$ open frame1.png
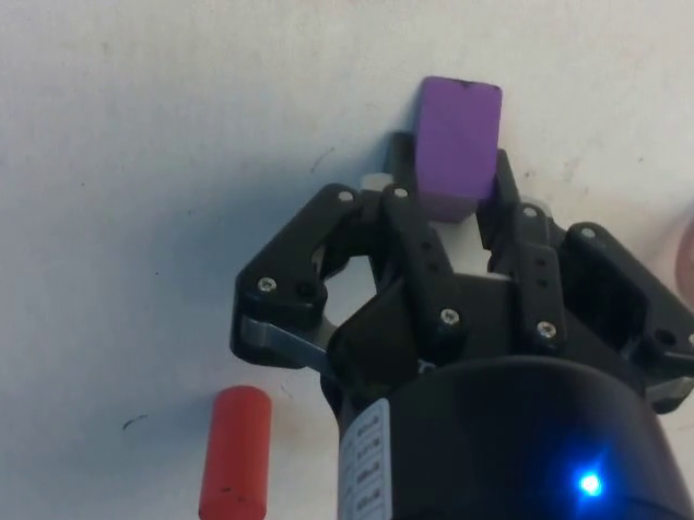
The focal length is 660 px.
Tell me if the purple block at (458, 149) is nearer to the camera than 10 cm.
no

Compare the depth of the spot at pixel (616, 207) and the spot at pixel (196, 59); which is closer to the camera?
the spot at pixel (196, 59)

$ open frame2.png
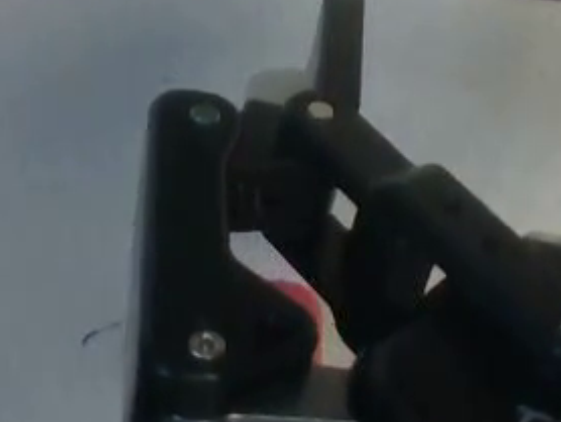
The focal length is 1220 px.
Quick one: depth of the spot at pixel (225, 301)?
about 15.2 cm

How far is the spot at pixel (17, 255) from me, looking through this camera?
about 36.4 cm

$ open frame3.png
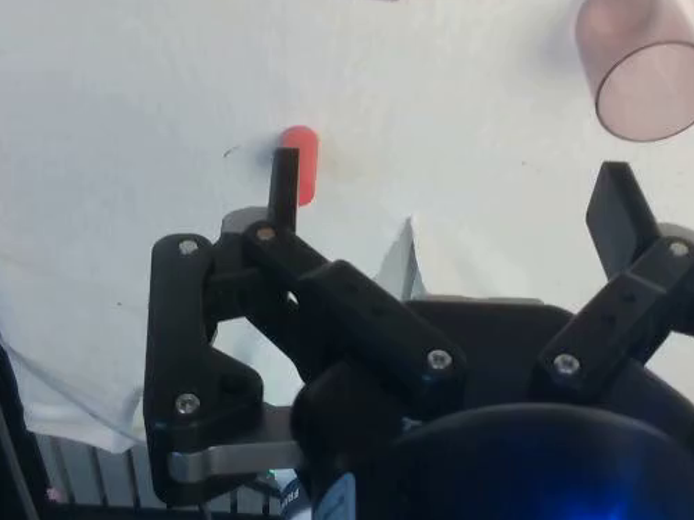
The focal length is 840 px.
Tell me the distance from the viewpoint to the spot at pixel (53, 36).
about 58.1 cm

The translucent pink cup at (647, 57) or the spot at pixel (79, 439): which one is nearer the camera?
the translucent pink cup at (647, 57)

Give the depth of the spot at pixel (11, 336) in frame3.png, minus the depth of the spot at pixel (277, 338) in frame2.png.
65.6 cm

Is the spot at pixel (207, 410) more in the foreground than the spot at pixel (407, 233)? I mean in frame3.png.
yes

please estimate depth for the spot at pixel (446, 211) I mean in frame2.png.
about 15.4 cm

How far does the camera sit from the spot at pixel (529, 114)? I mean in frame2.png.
about 32.7 cm

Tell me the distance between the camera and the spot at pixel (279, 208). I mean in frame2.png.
about 18.4 cm

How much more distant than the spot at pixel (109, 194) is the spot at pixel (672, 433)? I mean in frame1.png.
about 11.1 cm

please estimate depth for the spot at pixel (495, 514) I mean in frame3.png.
about 10.6 cm

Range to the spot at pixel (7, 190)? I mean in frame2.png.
about 35.0 cm

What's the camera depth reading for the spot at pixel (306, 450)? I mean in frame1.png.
about 35.4 cm

